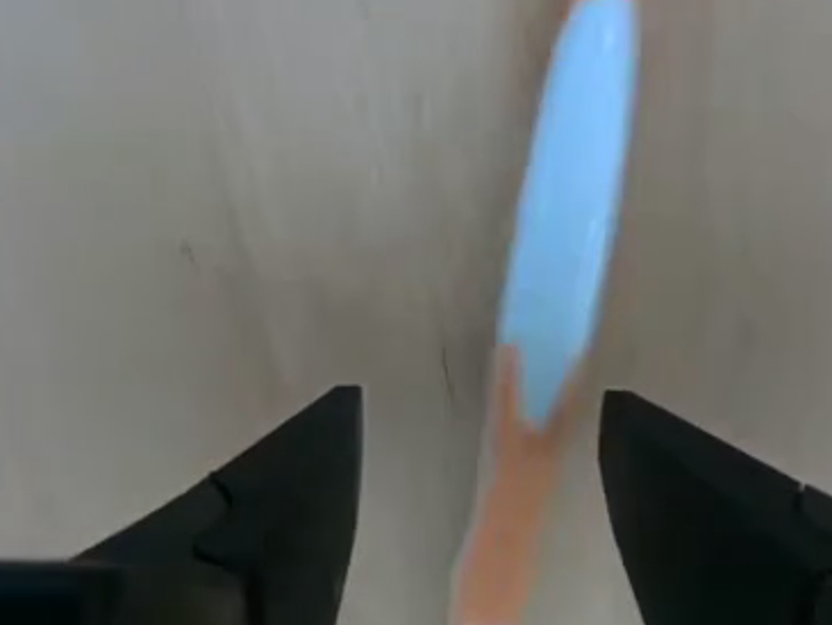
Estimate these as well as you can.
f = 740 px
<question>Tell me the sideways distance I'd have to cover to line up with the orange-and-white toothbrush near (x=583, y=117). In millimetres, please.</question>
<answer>15 mm right</answer>
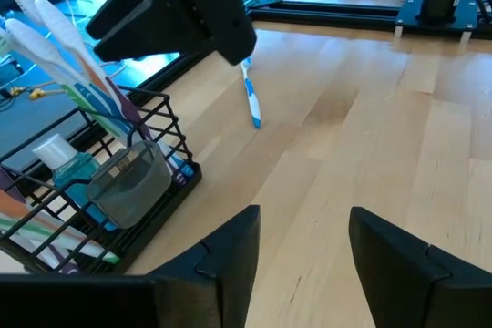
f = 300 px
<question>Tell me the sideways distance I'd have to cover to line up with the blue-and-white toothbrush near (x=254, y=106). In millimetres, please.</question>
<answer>41 mm left</answer>
